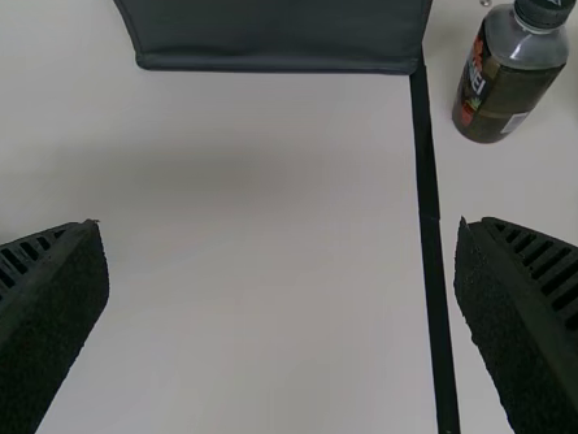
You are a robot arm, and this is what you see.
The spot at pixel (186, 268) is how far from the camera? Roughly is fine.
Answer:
46cm.
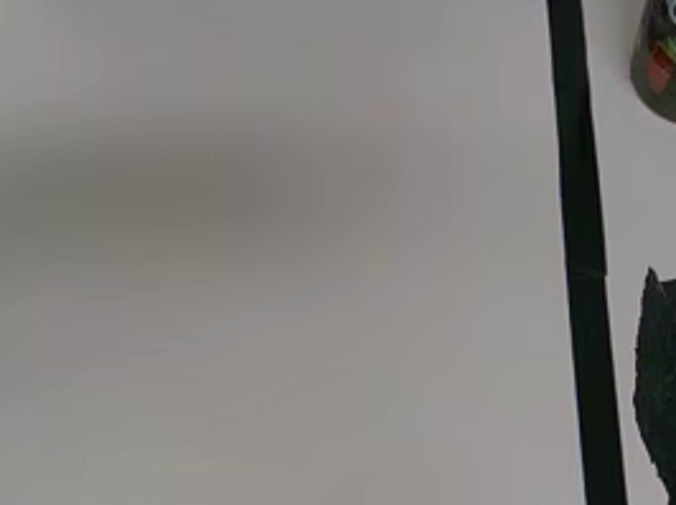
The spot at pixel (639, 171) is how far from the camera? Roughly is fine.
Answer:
49cm.
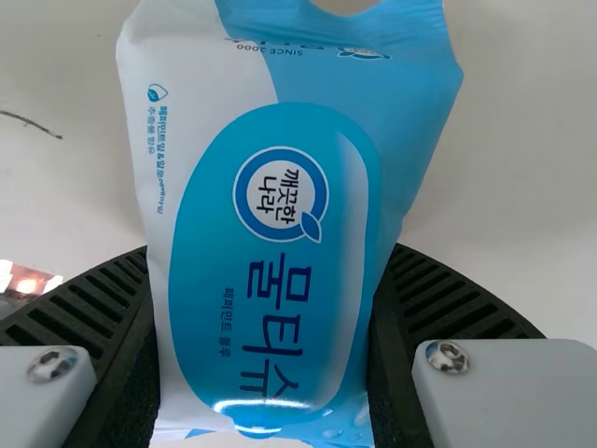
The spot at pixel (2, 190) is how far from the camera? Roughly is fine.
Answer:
14cm.
